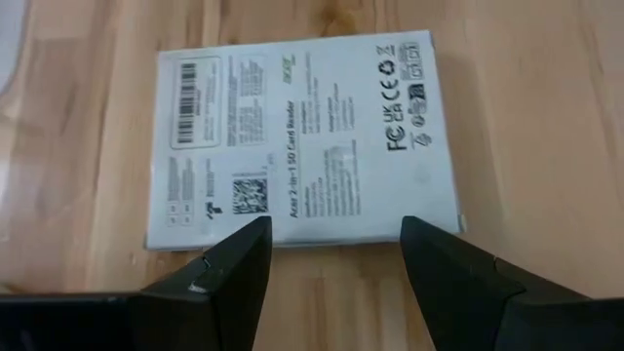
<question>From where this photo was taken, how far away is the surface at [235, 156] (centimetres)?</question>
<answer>12.3 cm</answer>
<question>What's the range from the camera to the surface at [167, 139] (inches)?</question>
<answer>5.0 in</answer>
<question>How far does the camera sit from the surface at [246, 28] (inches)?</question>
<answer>6.1 in</answer>
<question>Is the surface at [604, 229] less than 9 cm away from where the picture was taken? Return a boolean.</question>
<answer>False</answer>
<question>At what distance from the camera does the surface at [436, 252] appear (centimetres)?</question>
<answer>8.0 cm</answer>
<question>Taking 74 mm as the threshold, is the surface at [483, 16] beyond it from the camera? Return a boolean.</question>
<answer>True</answer>
